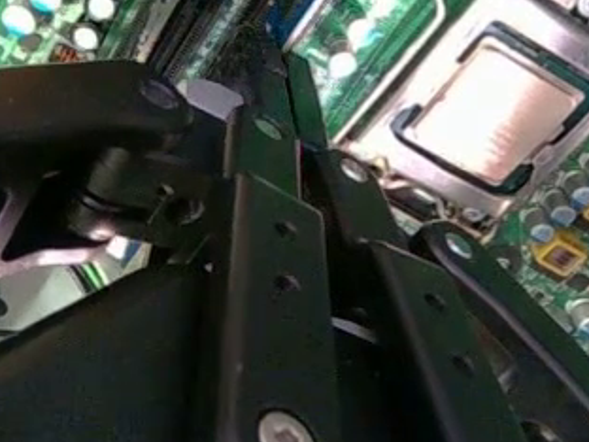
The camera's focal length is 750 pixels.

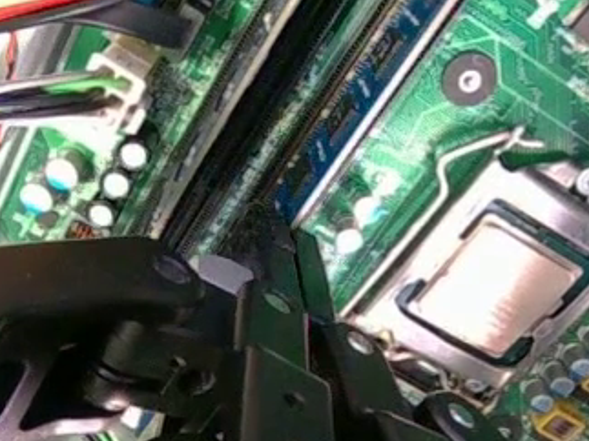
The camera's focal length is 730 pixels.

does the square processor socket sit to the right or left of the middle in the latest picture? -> Right.
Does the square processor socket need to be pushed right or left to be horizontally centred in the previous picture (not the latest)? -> Left.
